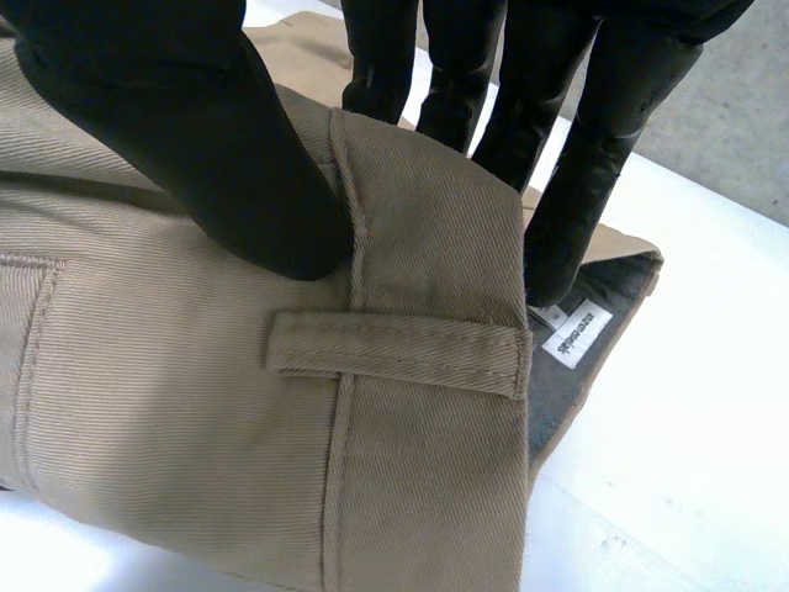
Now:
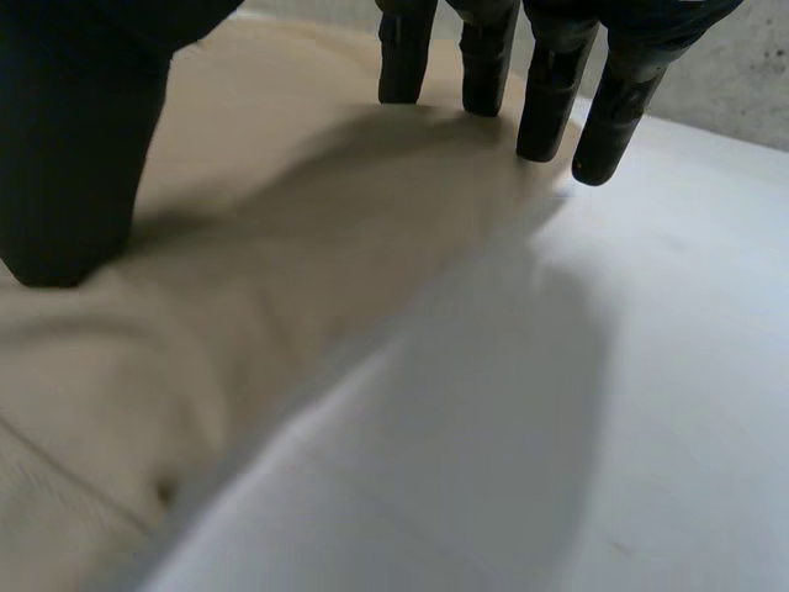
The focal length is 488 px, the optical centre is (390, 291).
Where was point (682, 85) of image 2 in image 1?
out of view
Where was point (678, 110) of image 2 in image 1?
out of view
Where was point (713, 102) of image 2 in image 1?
out of view
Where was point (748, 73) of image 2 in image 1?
out of view
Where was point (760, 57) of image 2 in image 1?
out of view
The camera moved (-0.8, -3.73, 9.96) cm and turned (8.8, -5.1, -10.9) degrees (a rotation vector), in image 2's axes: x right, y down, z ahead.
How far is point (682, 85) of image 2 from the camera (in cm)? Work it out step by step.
Same point in image 1: out of view, so can't triangulate
Depth ~ 49.9 cm
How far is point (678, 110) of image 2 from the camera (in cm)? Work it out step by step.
Same point in image 1: out of view, so can't triangulate
Depth ~ 50.6 cm
